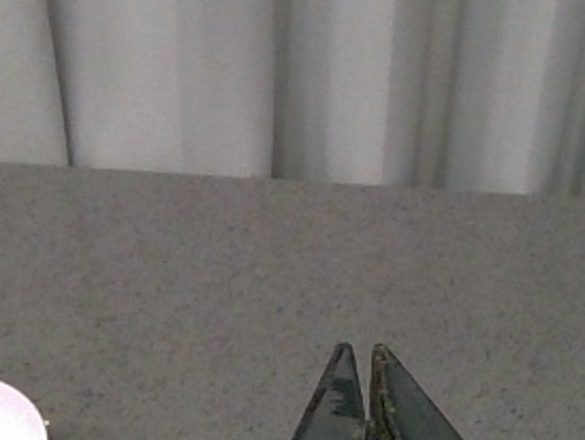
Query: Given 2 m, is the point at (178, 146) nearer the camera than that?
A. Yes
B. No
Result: A. Yes
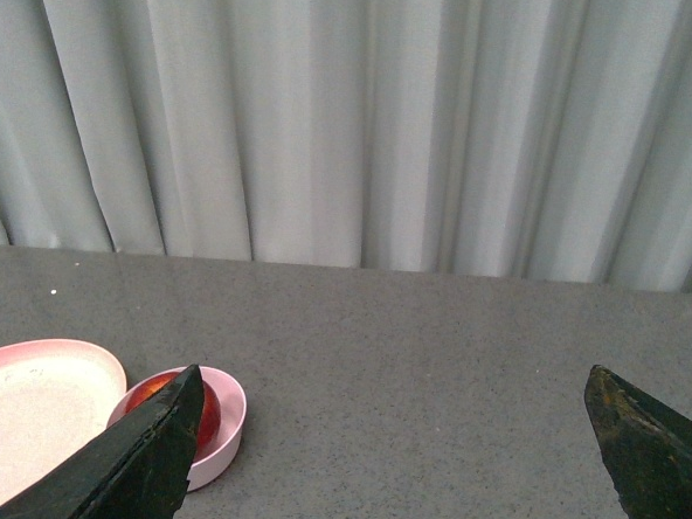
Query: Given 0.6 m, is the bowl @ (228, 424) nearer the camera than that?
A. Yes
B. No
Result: A. Yes
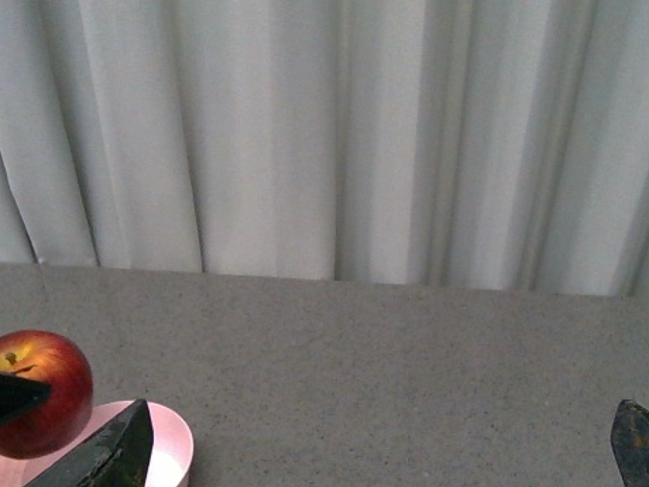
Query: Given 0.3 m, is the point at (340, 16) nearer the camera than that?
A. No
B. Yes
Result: A. No
